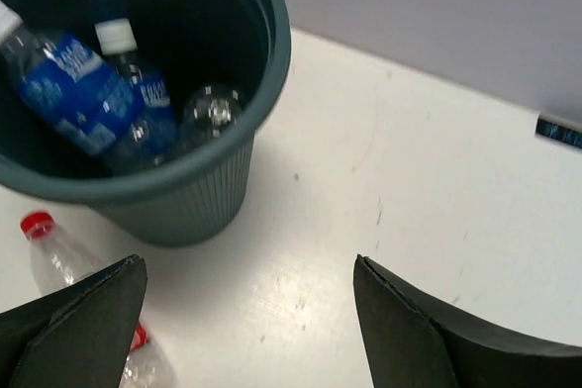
Operator: Left or right of the claw is the red cap?
(A) right (B) left
Robot: B
Operator: How far does the arm still need to advance before the fingertips are even with the red cap?
(A) 10.2 cm (B) 17.5 cm (C) 3.5 cm (D) 5.9 cm
Robot: B
